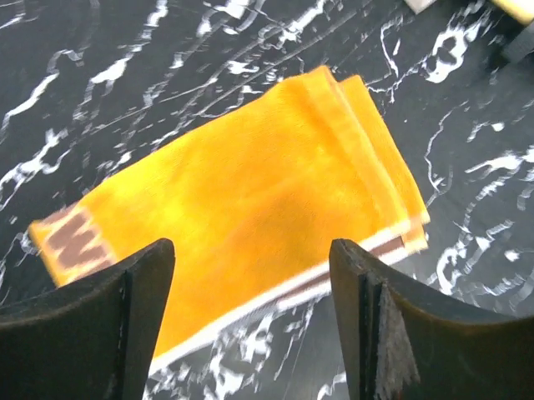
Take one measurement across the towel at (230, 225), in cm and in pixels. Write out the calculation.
Physical size: about 13.8 cm
Edge pixels: (185, 134), (272, 308)
Size in the image = sqrt((272 - 185)^2 + (308 - 134)^2) = 195 px
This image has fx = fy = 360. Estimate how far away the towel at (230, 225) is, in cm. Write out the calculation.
Depth = focal length * physical size / size in the image = 360 * 13.8 / 195 = 25.5 cm
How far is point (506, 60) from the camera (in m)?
0.258
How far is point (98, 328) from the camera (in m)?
0.080
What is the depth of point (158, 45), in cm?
28.1
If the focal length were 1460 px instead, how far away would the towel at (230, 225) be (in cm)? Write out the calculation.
Depth = focal length * physical size / size in the image = 1460 * 13.8 / 195 = 103.3 cm
